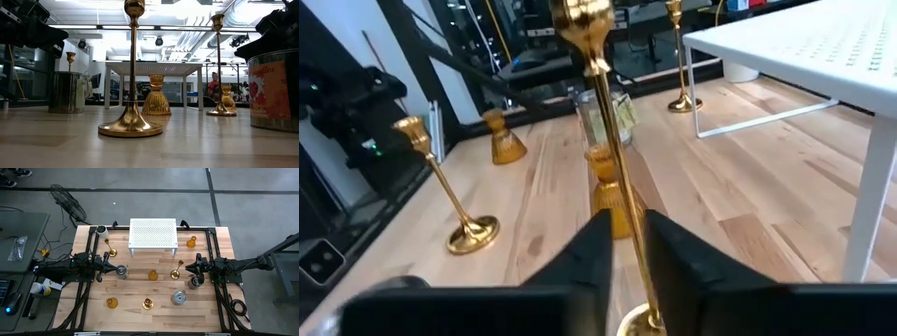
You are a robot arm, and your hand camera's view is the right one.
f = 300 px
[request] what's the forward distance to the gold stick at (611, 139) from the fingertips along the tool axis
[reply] About 0.038 m.
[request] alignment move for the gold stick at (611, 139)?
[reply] Left: 0.006 m, up: 0.020 m.
